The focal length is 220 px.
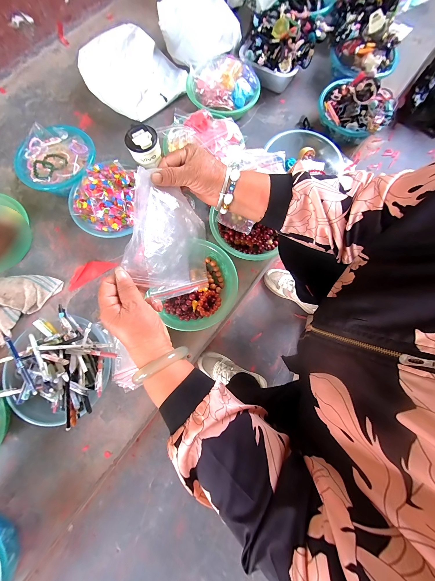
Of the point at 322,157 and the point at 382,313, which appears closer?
the point at 382,313

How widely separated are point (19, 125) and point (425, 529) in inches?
49.66

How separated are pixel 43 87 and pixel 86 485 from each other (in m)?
1.310

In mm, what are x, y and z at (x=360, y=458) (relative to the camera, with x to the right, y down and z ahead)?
(124, 145, 186)

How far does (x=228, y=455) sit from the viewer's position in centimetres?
22.6

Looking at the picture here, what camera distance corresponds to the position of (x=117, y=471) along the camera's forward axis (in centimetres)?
68.1

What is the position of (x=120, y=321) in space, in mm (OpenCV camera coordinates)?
(-111, 35, 247)

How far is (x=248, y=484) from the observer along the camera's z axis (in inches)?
8.60

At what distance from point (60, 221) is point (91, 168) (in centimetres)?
19.8

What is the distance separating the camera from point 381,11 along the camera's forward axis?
680 millimetres

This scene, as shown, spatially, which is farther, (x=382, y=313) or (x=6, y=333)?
(x=6, y=333)

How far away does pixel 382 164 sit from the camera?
961 mm

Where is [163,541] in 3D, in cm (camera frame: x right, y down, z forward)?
(-16.5, 75.9, 65.3)

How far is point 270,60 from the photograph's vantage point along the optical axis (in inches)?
28.75

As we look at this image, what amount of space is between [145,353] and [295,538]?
0.687 ft

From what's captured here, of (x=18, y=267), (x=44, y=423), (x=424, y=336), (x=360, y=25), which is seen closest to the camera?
(x=424, y=336)

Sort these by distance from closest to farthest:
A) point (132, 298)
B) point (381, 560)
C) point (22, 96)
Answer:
point (381, 560) → point (132, 298) → point (22, 96)

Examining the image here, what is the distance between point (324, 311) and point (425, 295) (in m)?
0.097

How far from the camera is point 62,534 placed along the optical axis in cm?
62.7

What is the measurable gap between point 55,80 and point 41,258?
736mm

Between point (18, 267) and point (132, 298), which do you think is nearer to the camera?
point (132, 298)

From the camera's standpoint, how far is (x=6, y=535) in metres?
0.454

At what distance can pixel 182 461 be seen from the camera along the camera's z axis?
0.216 meters
